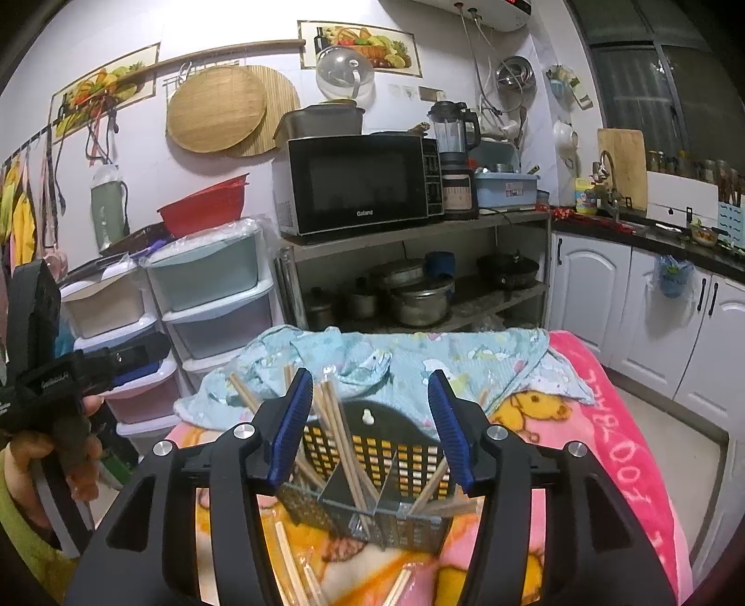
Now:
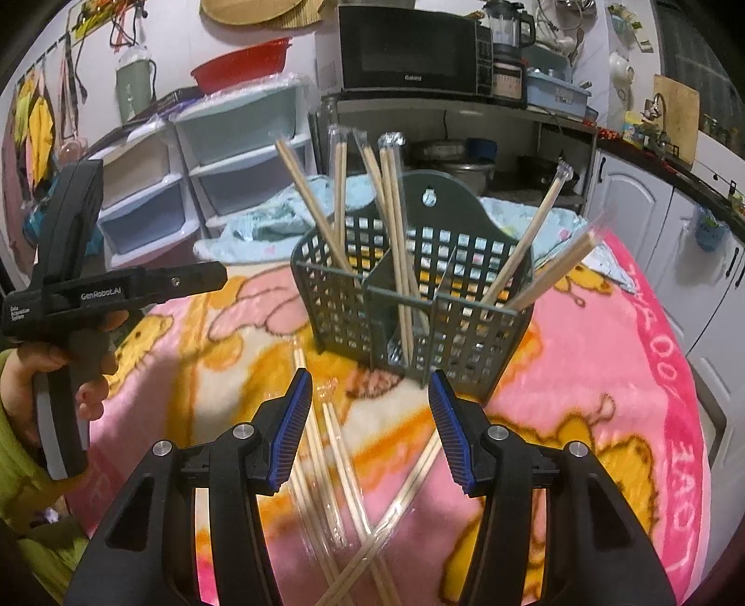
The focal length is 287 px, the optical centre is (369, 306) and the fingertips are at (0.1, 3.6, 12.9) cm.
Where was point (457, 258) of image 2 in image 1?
[399, 458]
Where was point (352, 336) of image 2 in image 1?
[320, 519]
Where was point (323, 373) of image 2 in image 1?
[301, 542]
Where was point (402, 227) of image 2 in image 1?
[347, 443]
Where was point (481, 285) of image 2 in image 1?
[423, 479]
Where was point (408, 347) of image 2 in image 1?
[367, 524]
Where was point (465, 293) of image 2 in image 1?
[412, 486]
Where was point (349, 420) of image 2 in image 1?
[326, 579]
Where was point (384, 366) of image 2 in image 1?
[350, 537]
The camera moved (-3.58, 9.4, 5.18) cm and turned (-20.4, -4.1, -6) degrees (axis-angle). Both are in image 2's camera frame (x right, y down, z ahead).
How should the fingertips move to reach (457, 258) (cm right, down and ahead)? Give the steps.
In image 1: (399, 458)
Lens distortion: too large to triangulate
Depth ≈ 23.0 cm
Right of the camera ≈ 7.3 cm
Down from the camera ≈ -3.9 cm
Offset = (right, down, depth) - fingertips = (7.3, -3.9, 23.0) - (0.1, 3.6, 12.9) = (7.2, -7.5, 10.1) cm
Between the fingers? no
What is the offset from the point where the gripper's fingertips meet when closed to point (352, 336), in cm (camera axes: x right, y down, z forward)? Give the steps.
In image 1: (320, 519)
Lens distortion: too large to triangulate
Depth ≈ 24.7 cm
Right of the camera = (x - centre x) × depth / focal length = (352 - 369) × 24.7 / 287 = -1.5 cm
Down from the camera = (y - centre y) × depth / focal length = (336 - 306) × 24.7 / 287 = 2.6 cm
Offset = (right, down, depth) - fingertips = (-1.5, 2.6, 24.7) - (0.1, 3.6, 12.9) = (-1.6, -1.0, 11.8) cm
Between the fingers? no
